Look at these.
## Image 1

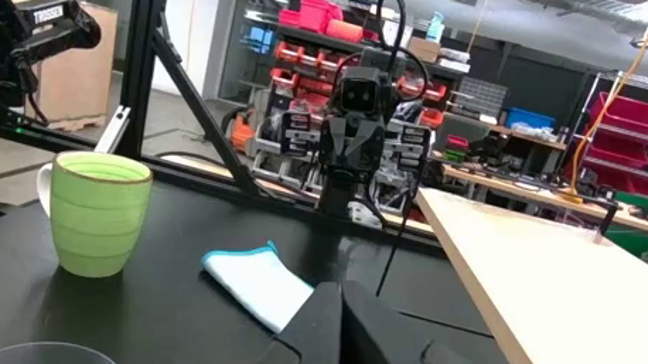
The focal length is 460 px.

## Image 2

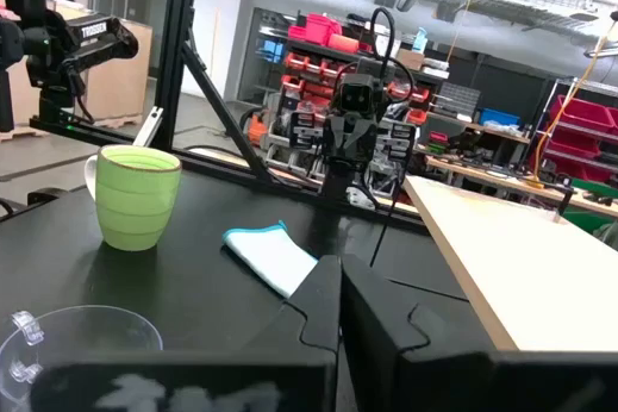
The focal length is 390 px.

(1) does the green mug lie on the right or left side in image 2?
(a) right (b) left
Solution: b
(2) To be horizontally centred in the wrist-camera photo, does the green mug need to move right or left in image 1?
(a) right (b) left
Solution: a
